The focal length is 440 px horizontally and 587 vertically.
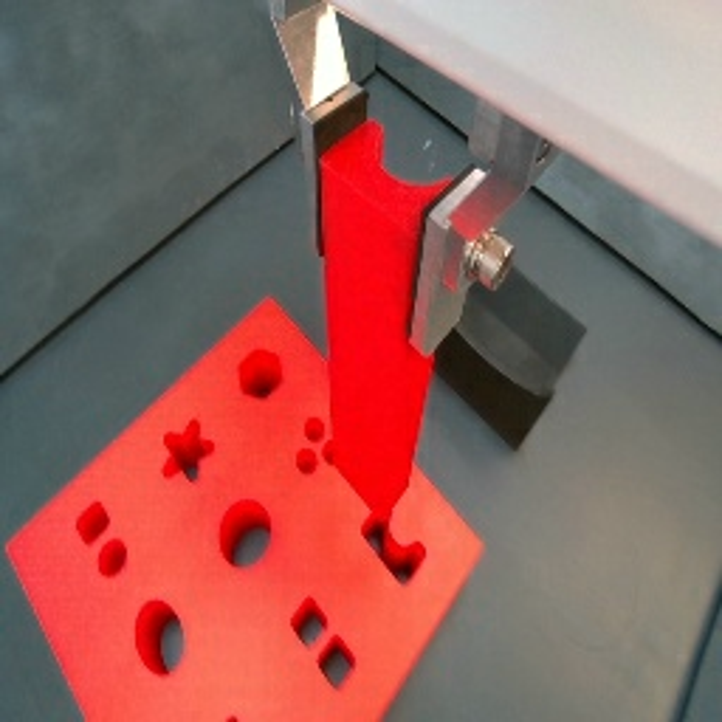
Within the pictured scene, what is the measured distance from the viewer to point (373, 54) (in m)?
0.586

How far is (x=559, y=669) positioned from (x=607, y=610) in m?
0.055

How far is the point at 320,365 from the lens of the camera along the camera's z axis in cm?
35.5

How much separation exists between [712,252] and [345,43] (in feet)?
1.437

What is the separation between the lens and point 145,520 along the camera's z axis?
299 millimetres

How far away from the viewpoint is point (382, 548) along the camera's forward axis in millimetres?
339

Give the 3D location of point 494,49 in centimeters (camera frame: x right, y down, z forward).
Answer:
(2.3, -3.9, 7.2)

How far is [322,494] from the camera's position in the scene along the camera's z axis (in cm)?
31.3

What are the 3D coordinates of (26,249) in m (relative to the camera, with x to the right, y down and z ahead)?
(-0.289, -0.076, 0.387)

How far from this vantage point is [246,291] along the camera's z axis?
1.444ft

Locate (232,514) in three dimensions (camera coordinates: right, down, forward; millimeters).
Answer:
(-85, 80, 313)

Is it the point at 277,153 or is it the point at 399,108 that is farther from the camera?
the point at 399,108

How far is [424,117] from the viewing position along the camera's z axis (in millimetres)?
567

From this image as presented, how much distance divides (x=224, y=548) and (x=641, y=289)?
1.503ft

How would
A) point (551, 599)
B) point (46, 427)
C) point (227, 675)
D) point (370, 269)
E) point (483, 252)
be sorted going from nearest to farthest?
point (483, 252), point (370, 269), point (227, 675), point (551, 599), point (46, 427)

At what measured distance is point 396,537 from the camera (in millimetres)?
304

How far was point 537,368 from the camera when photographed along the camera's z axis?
41.7 cm

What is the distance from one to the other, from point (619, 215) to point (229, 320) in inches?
16.44

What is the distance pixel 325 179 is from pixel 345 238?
15 millimetres

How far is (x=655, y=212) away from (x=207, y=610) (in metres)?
0.496

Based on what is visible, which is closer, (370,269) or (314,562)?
(370,269)

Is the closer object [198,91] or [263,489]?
[263,489]

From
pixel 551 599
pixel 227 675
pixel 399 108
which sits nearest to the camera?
pixel 227 675
